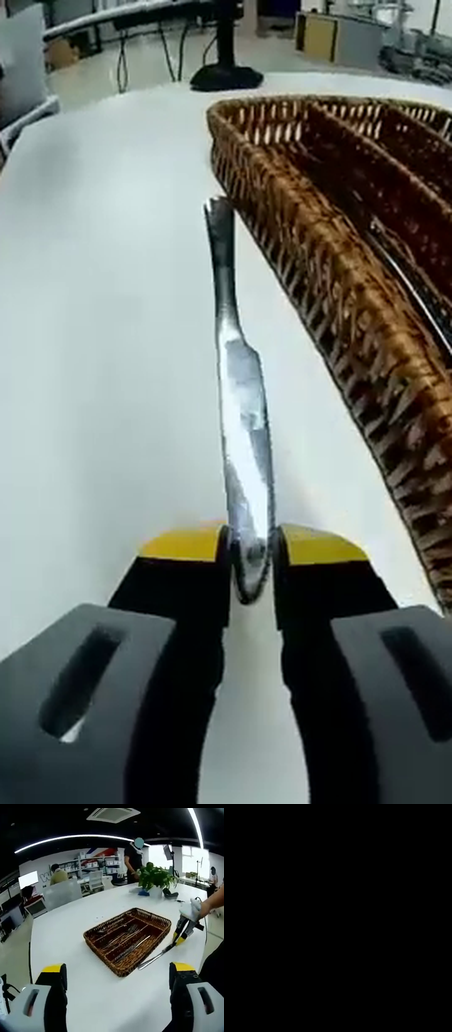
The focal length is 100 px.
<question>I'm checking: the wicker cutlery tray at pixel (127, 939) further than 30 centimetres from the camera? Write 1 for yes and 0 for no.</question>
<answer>1</answer>
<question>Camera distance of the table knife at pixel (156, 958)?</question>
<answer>31.7 centimetres.</answer>
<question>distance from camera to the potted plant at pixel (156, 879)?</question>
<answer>71.2 centimetres.</answer>
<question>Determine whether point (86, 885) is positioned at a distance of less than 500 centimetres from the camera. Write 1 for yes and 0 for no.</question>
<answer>1</answer>
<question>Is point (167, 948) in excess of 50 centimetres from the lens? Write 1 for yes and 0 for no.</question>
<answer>0</answer>
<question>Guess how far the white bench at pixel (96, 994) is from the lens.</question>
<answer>22.5 centimetres.</answer>
